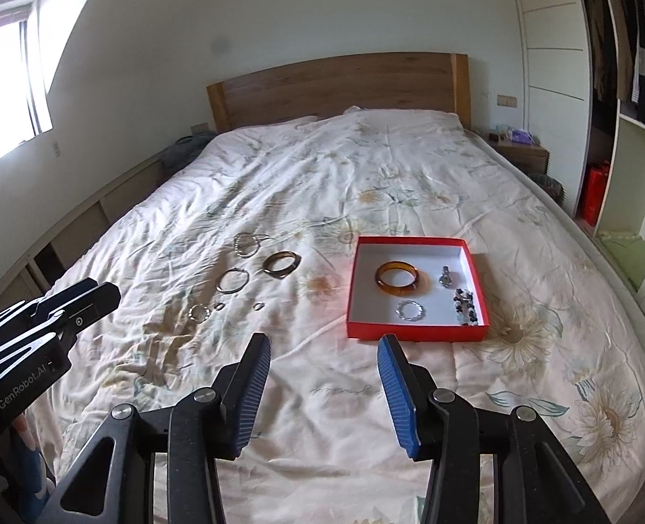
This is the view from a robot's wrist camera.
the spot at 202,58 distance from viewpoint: 1.65 m.
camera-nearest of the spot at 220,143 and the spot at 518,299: The spot at 518,299.
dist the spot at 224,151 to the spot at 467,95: 1.63 m.
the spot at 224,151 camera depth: 1.53 m.
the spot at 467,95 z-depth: 1.53 m.
